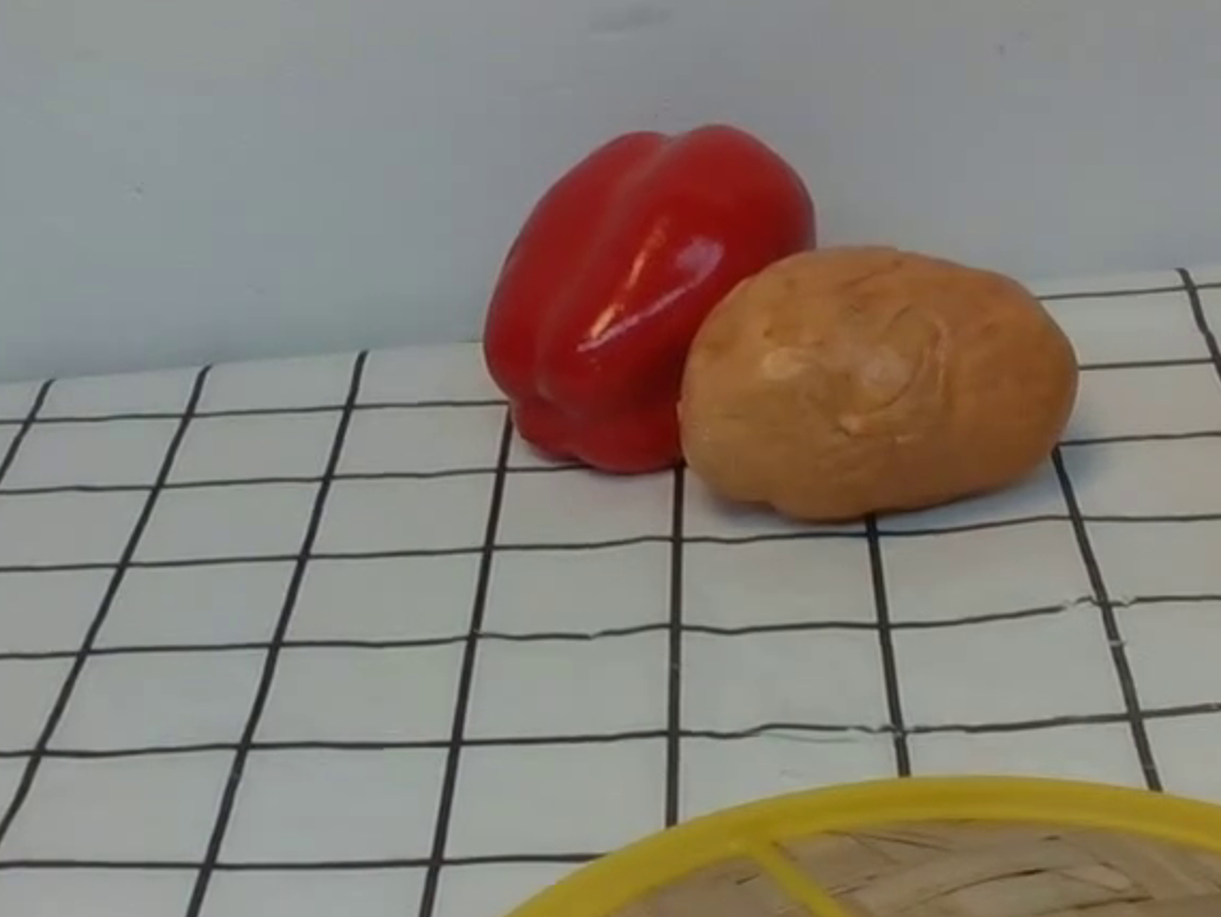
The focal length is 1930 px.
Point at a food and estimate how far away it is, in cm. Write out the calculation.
Position in the image: (881, 365)
Opposite edges: (684, 383), (1076, 383)
Size in pixels = 1076 - 684 = 392 px
True size ≈ 8.7 cm
Depth = focal length * true size / size in pixels = 1930 * 8.7 / 392 = 42.8 cm
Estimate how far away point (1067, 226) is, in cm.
53.5
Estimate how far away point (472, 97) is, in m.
0.52
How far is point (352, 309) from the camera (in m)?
0.55
